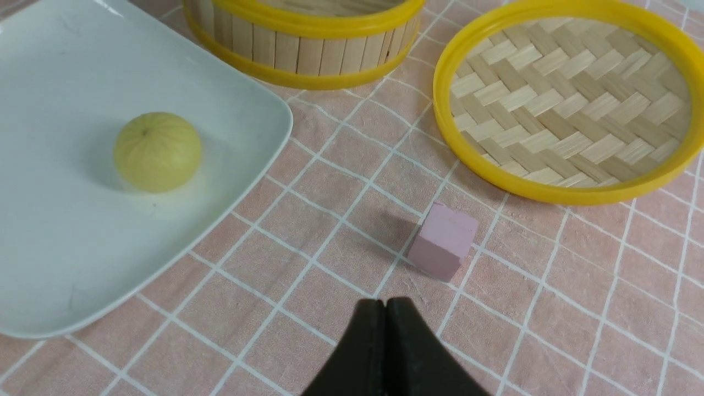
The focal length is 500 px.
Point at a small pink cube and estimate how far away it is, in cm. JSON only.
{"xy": [438, 252], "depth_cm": 32.6}
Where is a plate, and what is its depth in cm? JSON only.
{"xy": [99, 66], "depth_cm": 39.7}
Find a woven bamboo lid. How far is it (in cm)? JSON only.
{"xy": [570, 102], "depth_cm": 44.4}
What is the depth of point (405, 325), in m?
0.098
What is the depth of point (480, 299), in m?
0.344
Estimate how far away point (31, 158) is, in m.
0.339
